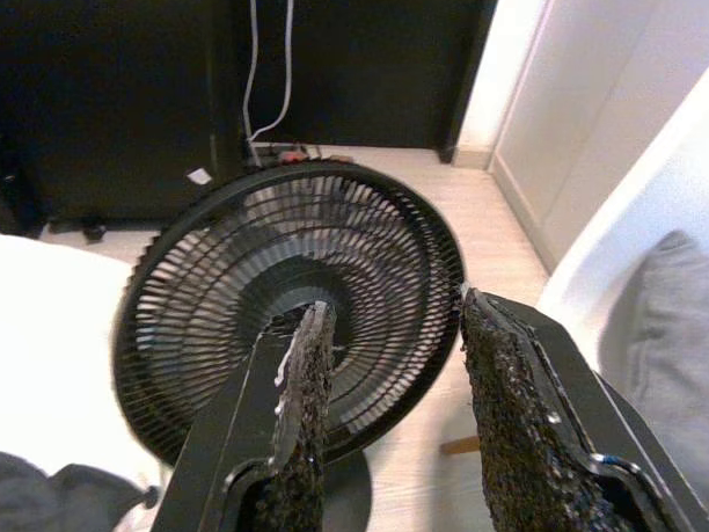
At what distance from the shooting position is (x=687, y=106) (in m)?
0.404

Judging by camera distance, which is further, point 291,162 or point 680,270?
point 680,270

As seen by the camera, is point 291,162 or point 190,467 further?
point 291,162

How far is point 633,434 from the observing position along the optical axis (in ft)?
0.204

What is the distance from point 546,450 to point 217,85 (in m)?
0.971

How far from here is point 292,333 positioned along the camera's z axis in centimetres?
8.5

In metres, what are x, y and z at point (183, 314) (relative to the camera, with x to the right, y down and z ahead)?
(-0.134, 0.038, 0.371)

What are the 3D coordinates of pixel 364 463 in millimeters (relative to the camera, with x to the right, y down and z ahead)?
(17, 342, 825)

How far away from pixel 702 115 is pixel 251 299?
40.8 cm

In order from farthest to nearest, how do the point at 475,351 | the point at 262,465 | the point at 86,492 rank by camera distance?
the point at 86,492, the point at 475,351, the point at 262,465

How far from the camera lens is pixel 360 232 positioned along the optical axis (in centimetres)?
41.0

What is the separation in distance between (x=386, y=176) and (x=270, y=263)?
4.59 inches

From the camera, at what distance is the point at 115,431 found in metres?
0.380

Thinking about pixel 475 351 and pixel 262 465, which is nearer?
pixel 262 465

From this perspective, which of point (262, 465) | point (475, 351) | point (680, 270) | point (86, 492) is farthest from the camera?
point (680, 270)

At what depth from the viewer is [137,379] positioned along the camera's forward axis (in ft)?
1.217

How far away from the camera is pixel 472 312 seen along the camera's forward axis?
0.099 meters

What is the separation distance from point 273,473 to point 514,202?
139.4cm

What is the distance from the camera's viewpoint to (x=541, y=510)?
0.213 feet

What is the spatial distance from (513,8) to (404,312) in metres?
1.098

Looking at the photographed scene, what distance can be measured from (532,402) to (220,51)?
3.165ft

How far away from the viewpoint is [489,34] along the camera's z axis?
1.253m

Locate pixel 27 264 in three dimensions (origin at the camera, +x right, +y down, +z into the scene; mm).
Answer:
(-316, -1, 457)
